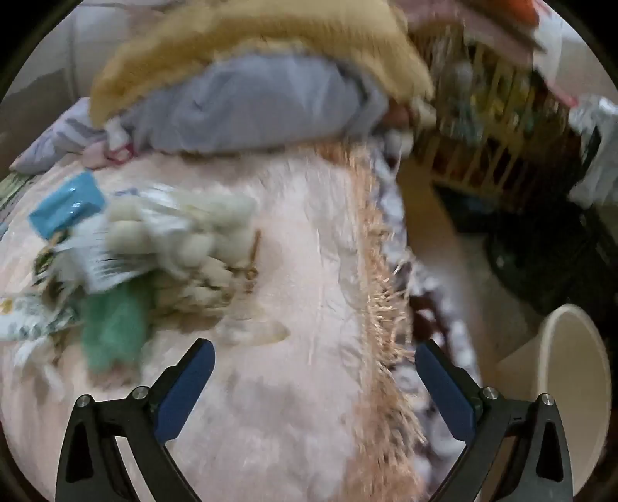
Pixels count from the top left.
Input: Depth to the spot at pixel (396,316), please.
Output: 0.155 m
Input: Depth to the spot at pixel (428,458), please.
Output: 0.091 m
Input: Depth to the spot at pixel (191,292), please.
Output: 0.133 m
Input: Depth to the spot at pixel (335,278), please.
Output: 0.176 m
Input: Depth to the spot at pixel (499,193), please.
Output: 0.724 m
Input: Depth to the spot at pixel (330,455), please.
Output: 0.097 m
